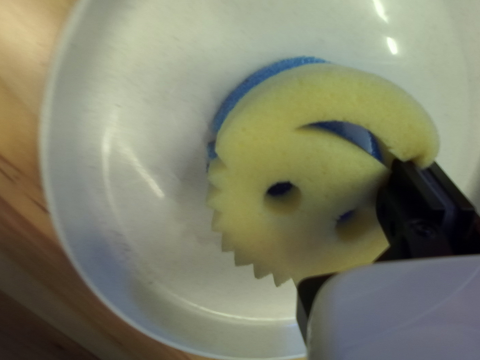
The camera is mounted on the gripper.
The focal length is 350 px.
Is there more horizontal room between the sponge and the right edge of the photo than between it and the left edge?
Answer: no
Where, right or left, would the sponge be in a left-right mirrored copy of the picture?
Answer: left
